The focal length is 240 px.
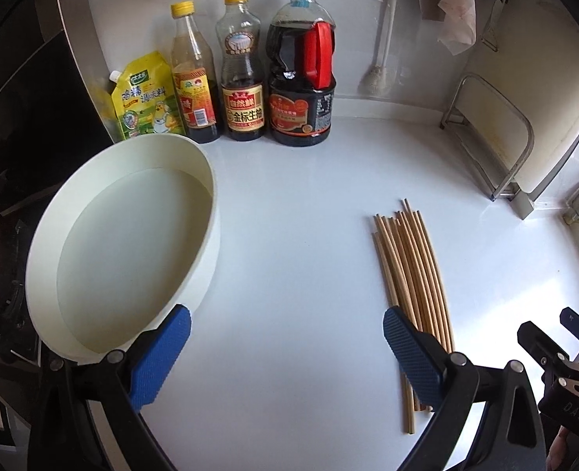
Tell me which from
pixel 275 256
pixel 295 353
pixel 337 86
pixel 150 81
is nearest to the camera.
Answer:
pixel 295 353

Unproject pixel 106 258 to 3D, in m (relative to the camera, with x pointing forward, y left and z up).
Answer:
(0.231, 0.224, -0.027)

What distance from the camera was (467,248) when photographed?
27.1 cm

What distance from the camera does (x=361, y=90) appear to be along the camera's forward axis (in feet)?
1.25

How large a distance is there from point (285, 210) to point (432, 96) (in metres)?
0.41

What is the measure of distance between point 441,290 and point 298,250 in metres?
0.18

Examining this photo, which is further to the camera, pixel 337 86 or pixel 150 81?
pixel 337 86

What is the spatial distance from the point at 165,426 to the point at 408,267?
1.047 ft

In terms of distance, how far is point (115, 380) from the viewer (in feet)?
0.16

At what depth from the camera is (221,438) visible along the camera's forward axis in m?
0.16

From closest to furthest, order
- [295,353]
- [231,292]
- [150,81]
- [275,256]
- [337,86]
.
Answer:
[295,353]
[231,292]
[275,256]
[150,81]
[337,86]

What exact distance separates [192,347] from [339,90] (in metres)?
0.46

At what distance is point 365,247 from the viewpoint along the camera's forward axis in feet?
0.89

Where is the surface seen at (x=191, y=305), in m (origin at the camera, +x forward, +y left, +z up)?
(0.192, 0.086, -0.061)

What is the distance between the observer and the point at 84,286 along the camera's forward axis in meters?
0.21

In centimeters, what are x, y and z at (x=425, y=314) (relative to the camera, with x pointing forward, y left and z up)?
(21.9, -14.6, -8.5)

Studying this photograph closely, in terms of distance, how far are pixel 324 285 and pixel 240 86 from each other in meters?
0.28

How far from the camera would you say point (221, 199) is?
0.31 meters

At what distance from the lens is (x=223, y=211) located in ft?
0.97

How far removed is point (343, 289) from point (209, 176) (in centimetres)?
18.6

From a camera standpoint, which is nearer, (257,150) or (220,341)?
(220,341)

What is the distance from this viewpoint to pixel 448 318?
0.22 meters

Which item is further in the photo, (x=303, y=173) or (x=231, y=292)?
(x=303, y=173)
